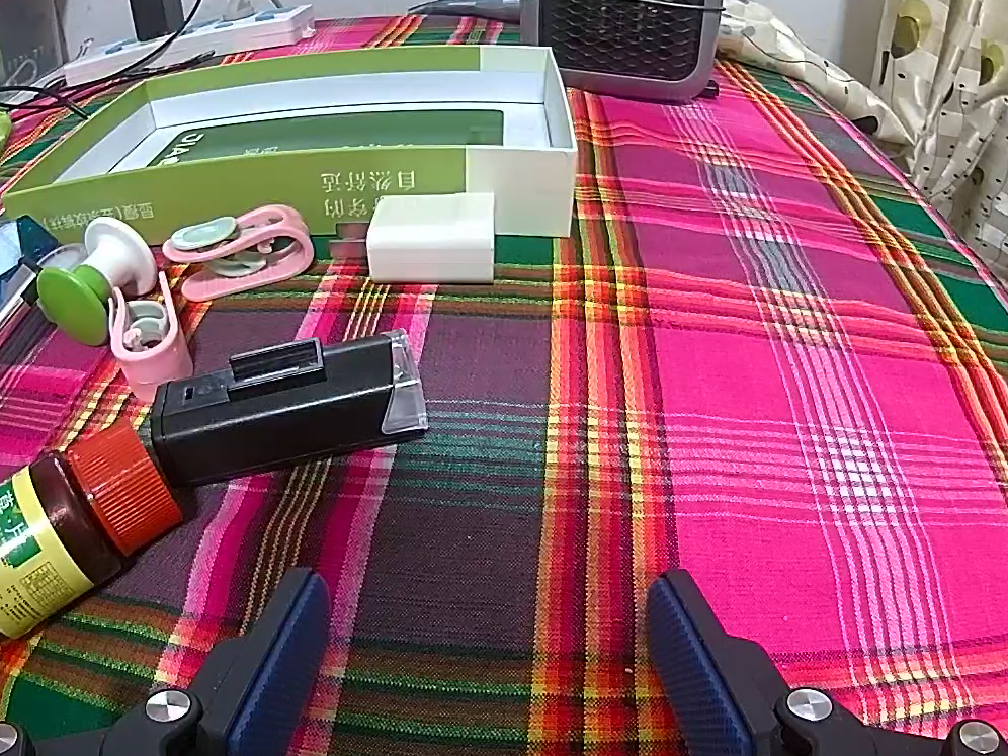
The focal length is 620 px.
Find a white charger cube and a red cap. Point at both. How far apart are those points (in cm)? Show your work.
White charger cube: pixel (422, 237), depth ≈ 18.4 cm
Red cap: pixel (130, 497), depth ≈ 11.6 cm
Offset across the image ≈ 9.2 cm
Depth offset = 18.4 - 11.6 = 6.8 cm
Straight-line distance = √(offset across the image² + depth offset²) = √(9.2² + 6.8²) = 11.4 cm
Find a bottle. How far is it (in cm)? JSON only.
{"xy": [51, 533], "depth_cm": 10.2}
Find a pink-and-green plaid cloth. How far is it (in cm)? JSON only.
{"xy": [759, 379], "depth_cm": 16.8}
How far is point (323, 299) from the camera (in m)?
0.192
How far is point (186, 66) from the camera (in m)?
0.435
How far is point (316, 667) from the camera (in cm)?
10.6
